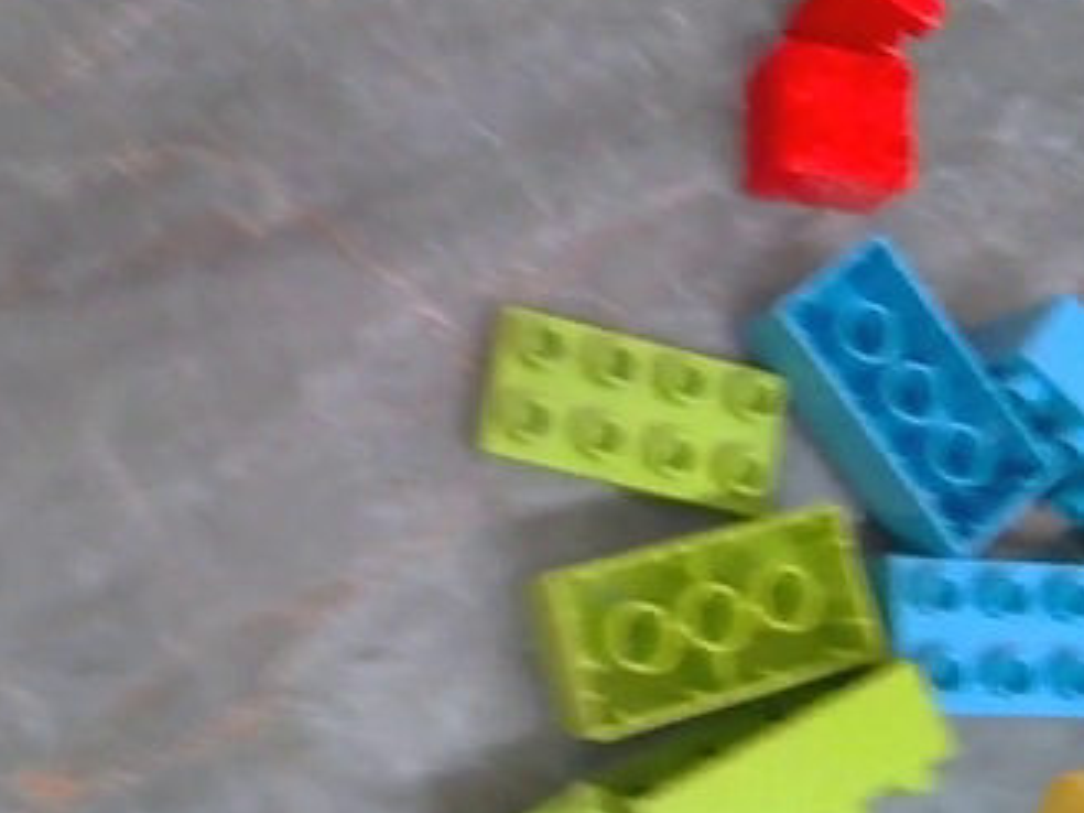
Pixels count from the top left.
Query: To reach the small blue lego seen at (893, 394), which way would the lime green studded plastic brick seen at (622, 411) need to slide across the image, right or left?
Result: Right
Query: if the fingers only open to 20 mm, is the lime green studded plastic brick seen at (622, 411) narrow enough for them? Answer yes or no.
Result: No
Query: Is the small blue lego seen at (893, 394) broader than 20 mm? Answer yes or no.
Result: Yes
